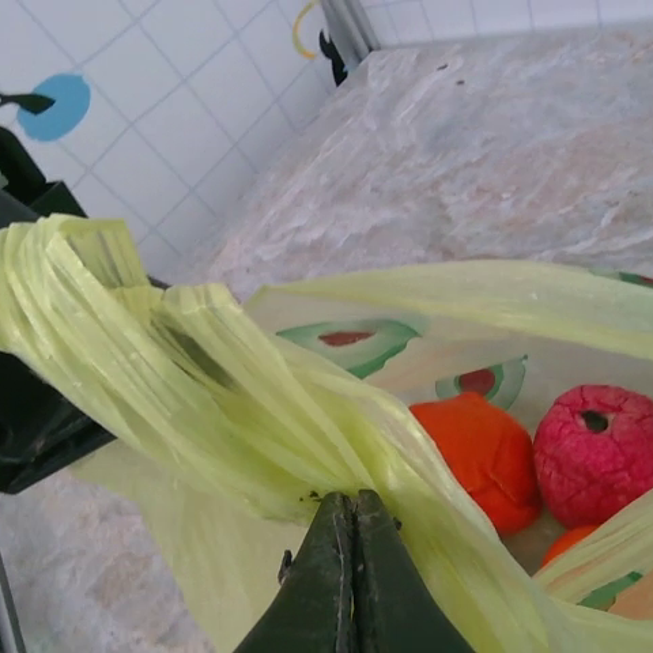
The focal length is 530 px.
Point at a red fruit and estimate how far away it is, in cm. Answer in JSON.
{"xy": [606, 445], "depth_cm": 21.9}
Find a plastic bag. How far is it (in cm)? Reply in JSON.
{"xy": [234, 422], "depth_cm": 10.4}
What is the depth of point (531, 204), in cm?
40.4
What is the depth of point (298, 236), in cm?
53.7
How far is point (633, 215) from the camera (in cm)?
35.1
